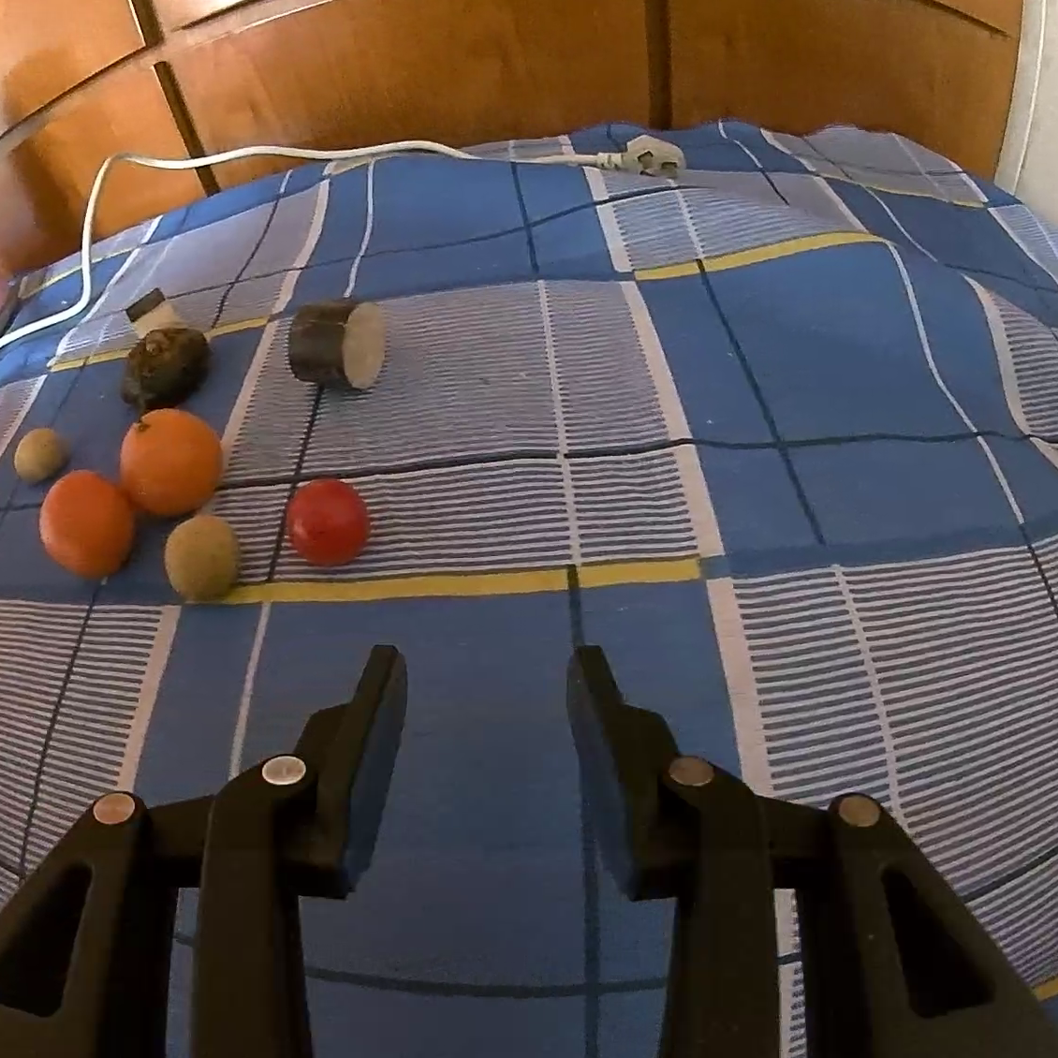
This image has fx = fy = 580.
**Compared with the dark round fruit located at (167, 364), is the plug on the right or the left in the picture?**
right

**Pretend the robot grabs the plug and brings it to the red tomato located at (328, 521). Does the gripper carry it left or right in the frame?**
left

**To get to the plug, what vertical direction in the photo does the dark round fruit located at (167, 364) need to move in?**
up

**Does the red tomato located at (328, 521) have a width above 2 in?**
No.

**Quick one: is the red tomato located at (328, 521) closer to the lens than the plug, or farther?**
closer

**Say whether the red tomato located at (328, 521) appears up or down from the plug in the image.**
down

